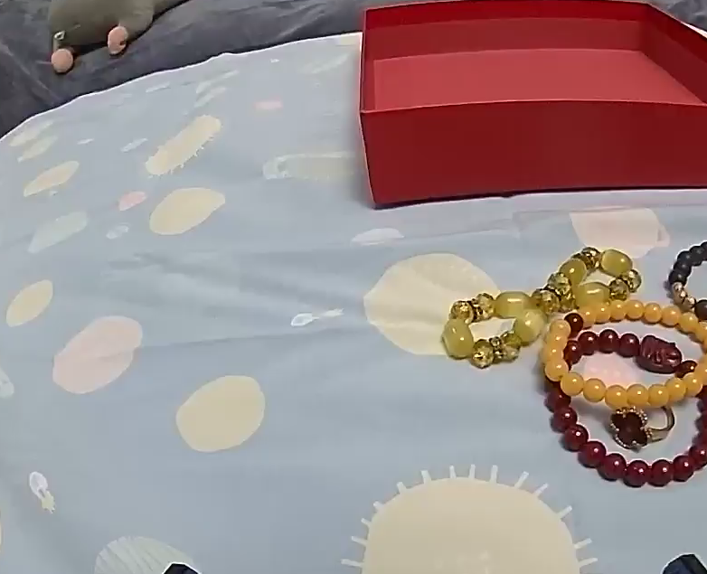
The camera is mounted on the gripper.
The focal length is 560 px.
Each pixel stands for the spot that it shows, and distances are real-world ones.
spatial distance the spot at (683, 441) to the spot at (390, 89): 31 cm
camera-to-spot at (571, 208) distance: 24 cm
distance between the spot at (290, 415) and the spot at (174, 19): 108 cm
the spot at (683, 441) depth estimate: 15 cm
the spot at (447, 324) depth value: 20 cm
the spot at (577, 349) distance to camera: 18 cm
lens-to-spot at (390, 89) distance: 39 cm
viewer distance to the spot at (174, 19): 101 cm
